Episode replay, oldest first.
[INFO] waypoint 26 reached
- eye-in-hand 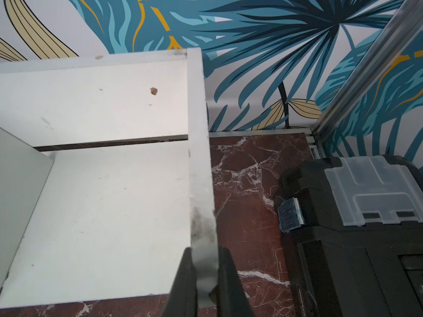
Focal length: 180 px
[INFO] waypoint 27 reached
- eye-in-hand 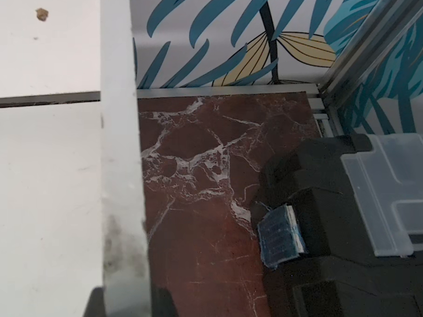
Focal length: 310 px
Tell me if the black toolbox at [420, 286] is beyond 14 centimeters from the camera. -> Yes
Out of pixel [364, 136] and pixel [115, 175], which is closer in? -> Pixel [115, 175]
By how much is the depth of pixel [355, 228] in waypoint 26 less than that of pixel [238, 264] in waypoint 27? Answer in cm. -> 19.8 centimeters
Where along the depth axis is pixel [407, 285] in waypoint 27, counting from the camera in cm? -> About 28.2 centimeters
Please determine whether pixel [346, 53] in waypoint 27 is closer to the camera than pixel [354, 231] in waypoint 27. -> No
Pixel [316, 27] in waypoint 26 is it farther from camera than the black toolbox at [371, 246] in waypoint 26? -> Yes
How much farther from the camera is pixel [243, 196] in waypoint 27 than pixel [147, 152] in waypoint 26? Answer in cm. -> 26.6 centimeters
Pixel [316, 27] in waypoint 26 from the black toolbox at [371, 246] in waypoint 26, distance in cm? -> About 34.4 centimeters
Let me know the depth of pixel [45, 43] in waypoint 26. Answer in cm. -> About 32.7 centimeters
